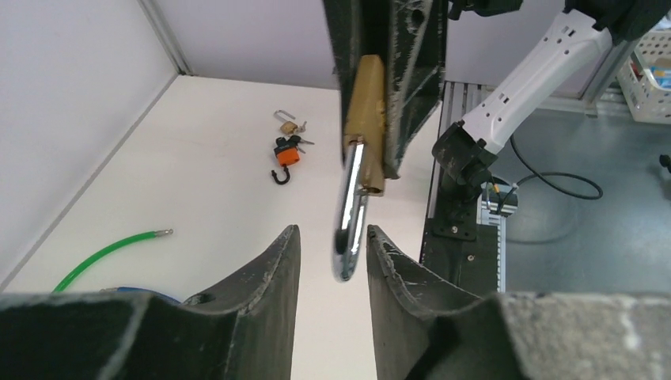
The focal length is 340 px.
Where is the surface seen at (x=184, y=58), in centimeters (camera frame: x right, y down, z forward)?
(-42.6, -37.1, 94.6)

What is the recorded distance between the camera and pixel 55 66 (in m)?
0.653

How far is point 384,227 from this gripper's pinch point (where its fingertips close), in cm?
46.0

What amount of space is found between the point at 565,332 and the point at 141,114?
3.265ft

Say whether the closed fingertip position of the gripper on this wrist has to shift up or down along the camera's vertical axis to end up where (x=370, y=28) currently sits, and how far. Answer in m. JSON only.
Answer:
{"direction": "up", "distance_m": 0.106}

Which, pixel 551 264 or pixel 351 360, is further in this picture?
pixel 551 264

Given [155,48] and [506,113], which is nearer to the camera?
[506,113]

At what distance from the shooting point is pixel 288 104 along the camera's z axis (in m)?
0.813

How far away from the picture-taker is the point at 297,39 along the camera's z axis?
0.806 metres

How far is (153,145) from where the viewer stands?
782 millimetres

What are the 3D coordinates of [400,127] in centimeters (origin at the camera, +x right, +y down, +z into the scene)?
(3.6, -3.7, 19.4)

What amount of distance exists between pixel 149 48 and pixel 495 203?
889mm

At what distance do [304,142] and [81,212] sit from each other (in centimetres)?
47.8

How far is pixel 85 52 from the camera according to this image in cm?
70.4

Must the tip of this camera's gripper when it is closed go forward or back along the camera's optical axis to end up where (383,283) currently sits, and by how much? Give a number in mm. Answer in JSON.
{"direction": "back", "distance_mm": 61}

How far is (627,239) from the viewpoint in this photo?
53.9 centimetres

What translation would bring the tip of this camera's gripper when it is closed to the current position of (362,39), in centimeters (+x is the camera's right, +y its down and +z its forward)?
(1.5, -9.8, 3.1)

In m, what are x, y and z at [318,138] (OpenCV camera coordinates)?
(-0.040, -0.114, 0.737)

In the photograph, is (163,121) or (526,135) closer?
(526,135)

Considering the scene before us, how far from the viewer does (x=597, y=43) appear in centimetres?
40.5

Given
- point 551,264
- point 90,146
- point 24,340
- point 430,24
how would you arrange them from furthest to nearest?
point 90,146 > point 551,264 > point 430,24 > point 24,340

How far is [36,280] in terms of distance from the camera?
61.1 cm

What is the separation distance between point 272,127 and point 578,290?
0.645m

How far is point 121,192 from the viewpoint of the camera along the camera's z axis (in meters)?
0.710

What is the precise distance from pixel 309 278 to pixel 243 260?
0.124 metres

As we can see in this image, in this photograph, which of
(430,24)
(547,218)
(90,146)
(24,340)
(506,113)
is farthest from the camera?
(90,146)

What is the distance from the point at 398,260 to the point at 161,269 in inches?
23.87
